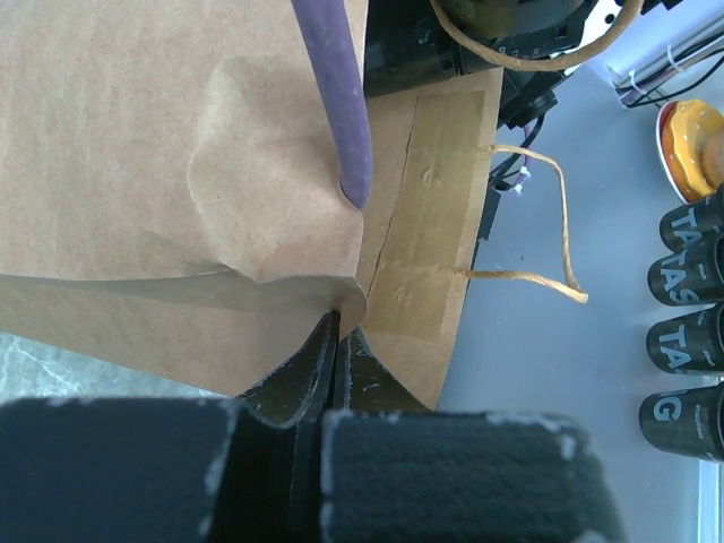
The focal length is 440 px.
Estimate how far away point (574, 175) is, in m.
0.583
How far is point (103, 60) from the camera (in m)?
0.139
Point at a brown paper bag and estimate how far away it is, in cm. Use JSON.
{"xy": [182, 238], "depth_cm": 12.9}
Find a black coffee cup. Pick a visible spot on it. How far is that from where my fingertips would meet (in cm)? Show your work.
Where the fingertips would meet: pixel (342, 327), depth ≈ 14.9 cm
Black coffee cup: pixel (680, 421), depth ≈ 47.0 cm
Ahead = object depth − fingertip depth = 47.0 − 14.9 = 32.1 cm
Right of the fingertips ≈ 34.9 cm
Down from the fingertips ≈ 14.0 cm
Total distance = √(ahead² + right² + down²) = √(32.1² + 34.9² + 14.0²) = 49.4 cm
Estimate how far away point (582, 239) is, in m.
0.559
